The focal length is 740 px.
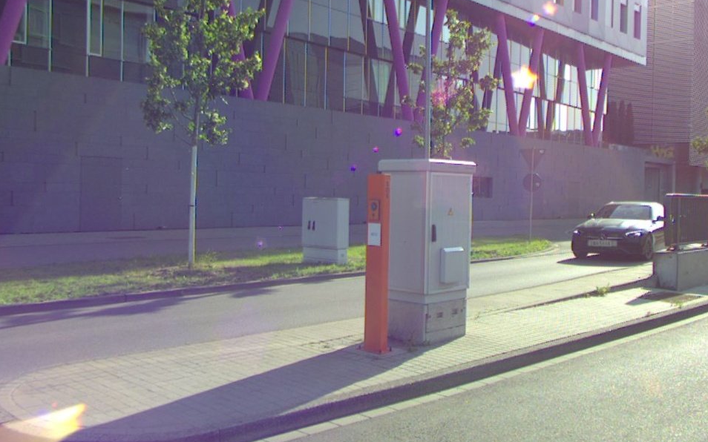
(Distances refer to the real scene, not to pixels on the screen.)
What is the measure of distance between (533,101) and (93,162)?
113ft

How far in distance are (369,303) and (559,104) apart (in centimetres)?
4957

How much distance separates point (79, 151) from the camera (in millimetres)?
23135

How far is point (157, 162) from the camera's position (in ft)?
83.2

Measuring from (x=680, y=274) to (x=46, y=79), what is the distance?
18279 mm

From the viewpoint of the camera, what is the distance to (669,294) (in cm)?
1178

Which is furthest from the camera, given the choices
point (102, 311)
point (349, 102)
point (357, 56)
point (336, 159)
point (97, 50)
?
point (357, 56)

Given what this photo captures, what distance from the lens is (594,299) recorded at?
10.7m

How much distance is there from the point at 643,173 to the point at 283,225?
131 ft

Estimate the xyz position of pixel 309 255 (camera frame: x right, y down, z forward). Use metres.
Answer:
(-1.05, 0.76, 16.88)

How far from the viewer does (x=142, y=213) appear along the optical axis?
2503 centimetres

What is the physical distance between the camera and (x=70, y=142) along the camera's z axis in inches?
898

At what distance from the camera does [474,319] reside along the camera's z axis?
8.60 m

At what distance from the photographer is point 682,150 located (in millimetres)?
69309

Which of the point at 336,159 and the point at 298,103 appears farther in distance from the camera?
the point at 336,159

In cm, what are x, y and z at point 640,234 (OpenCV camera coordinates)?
(691, 32, 1853)

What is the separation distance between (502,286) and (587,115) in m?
43.3

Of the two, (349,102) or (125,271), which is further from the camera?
(349,102)

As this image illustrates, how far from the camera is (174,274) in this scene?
1321cm

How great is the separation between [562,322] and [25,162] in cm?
1816

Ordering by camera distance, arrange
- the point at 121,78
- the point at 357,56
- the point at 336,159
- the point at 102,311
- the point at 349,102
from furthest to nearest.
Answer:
the point at 357,56, the point at 349,102, the point at 336,159, the point at 121,78, the point at 102,311

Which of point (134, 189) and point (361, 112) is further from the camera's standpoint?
point (361, 112)

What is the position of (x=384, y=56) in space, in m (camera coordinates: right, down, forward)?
(1.47, -7.89, 36.70)
